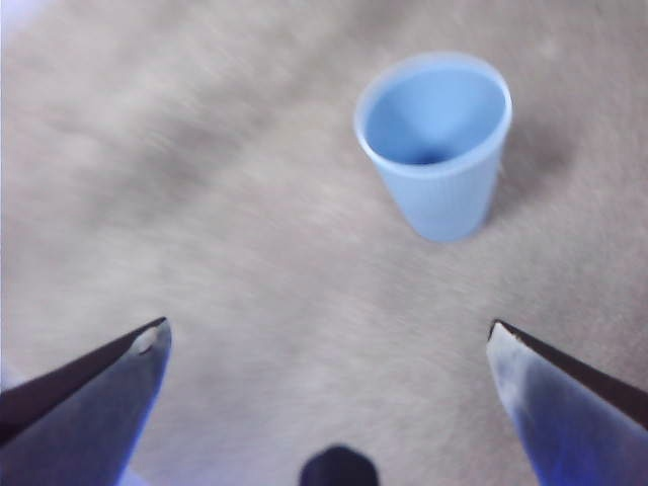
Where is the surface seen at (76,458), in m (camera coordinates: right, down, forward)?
(-0.050, 0.042, 0.089)

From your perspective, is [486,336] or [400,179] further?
[486,336]

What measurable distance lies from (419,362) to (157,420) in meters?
0.187

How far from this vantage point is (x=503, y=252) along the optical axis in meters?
0.311

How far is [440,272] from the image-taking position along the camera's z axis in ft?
1.041

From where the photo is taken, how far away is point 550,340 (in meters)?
0.277

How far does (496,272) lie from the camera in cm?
30.6

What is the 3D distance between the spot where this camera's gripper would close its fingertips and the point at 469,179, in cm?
14.9

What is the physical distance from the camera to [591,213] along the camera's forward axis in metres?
0.306

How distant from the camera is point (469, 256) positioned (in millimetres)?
317

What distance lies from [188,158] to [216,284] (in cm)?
14.5

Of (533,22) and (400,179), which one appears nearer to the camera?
(400,179)

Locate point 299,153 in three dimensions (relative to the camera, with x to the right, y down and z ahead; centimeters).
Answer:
(-2.9, -7.9, 40.6)

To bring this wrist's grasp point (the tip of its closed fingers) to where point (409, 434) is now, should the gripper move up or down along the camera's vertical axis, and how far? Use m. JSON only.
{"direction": "down", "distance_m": 0.090}

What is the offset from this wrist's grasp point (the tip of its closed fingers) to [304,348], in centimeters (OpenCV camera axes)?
(-1.9, 4.9, 18.5)

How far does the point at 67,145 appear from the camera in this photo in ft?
1.653

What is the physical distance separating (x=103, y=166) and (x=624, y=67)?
476mm

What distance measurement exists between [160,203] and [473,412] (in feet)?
1.038

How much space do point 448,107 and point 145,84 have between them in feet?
1.234

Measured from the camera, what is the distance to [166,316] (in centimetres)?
36.2

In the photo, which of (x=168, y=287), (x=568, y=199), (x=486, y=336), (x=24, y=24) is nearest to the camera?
(x=486, y=336)

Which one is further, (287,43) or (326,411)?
(287,43)

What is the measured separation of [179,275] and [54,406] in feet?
0.999

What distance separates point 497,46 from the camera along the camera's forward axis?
397 millimetres

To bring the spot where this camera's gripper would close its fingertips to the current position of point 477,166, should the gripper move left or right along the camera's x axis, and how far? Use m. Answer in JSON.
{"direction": "right", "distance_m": 0.076}

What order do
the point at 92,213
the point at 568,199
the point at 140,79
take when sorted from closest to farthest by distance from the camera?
the point at 568,199, the point at 92,213, the point at 140,79

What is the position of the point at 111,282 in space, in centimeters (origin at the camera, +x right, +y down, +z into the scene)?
(-18.8, 3.6, 39.2)
